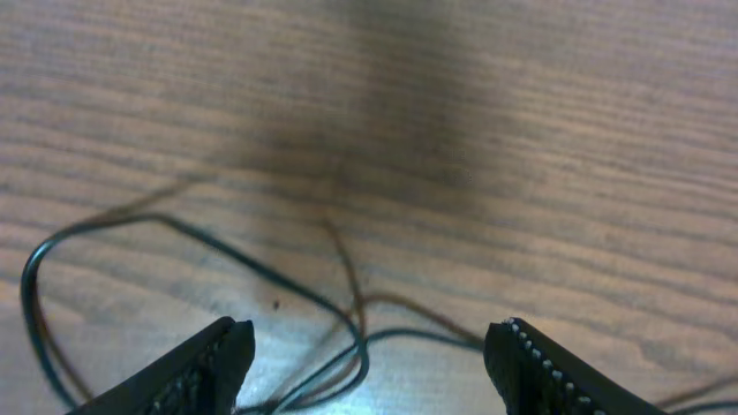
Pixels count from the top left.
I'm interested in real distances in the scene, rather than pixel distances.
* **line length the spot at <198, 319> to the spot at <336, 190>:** 0.077 metres
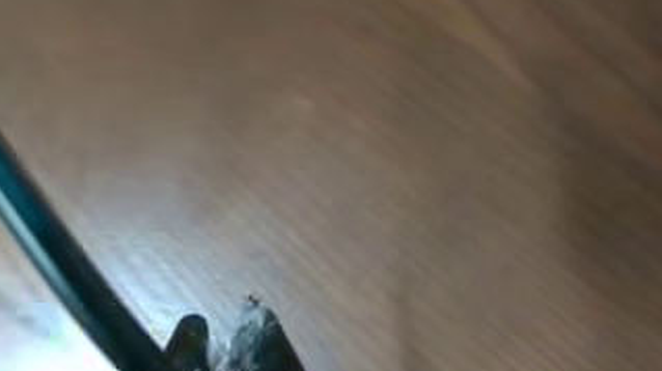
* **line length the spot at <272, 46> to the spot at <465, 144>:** 0.078 metres
